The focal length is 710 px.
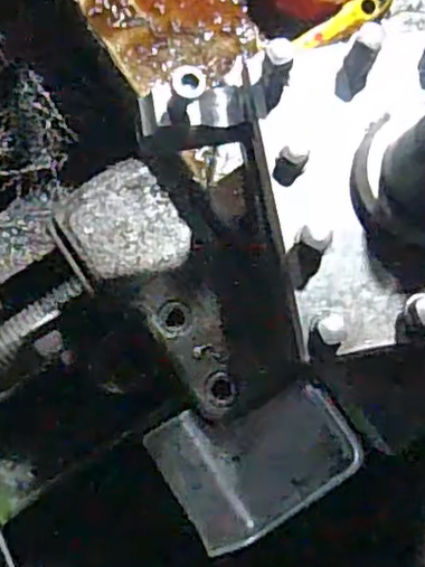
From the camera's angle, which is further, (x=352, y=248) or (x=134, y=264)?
(x=134, y=264)

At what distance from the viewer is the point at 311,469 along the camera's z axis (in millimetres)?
518

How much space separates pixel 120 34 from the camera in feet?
1.586

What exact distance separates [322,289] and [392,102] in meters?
0.090

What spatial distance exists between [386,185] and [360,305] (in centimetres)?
5.2

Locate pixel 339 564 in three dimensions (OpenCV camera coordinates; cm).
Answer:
(22.1, 48.4, 128.6)

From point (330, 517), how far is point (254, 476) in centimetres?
84.8

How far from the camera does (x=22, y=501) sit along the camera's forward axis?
895 mm

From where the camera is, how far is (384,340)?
0.302 m

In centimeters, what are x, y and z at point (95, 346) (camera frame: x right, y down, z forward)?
(-21.4, 11.2, 131.0)

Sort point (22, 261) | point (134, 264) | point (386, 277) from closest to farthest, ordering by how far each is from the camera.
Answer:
point (386, 277), point (134, 264), point (22, 261)

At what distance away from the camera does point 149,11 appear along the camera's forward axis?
0.483 meters

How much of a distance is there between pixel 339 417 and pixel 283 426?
0.133 feet

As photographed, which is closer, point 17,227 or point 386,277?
point 386,277

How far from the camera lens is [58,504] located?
4.158 feet

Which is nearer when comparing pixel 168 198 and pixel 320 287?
pixel 320 287

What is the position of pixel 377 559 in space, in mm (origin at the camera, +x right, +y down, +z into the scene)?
(287, 477, 1287)

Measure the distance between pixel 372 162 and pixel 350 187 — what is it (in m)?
0.016

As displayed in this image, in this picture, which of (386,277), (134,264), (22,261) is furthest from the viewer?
(22,261)

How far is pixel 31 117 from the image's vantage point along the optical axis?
62.4cm

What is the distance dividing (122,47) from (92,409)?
92.3 cm

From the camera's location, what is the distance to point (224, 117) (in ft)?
1.104

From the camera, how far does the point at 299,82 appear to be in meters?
0.314
